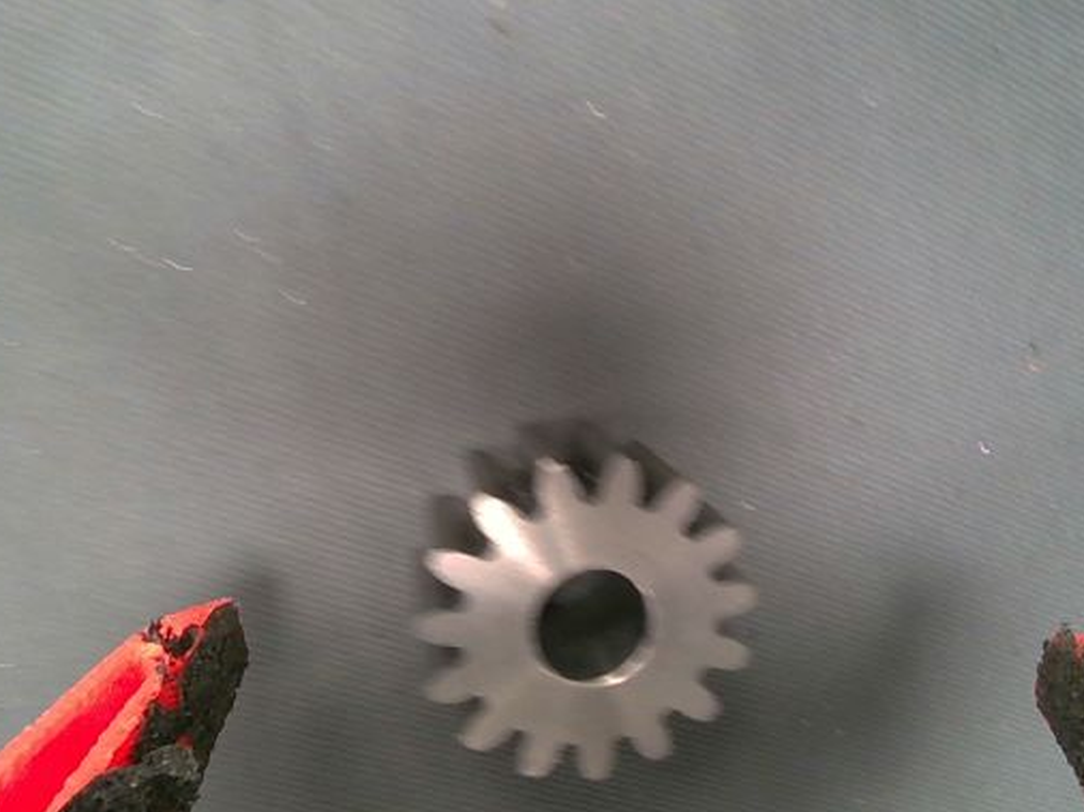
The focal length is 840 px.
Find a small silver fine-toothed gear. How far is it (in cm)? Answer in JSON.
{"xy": [575, 536], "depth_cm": 10.5}
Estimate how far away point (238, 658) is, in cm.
10.0
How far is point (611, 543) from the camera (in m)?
0.11
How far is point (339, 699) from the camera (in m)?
0.13
